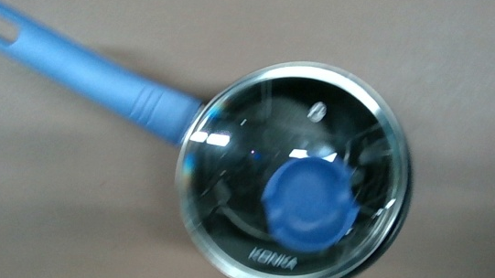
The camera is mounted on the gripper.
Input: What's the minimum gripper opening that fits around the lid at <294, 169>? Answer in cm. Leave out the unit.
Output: 16.9
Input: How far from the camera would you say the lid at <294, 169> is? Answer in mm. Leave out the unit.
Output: 218
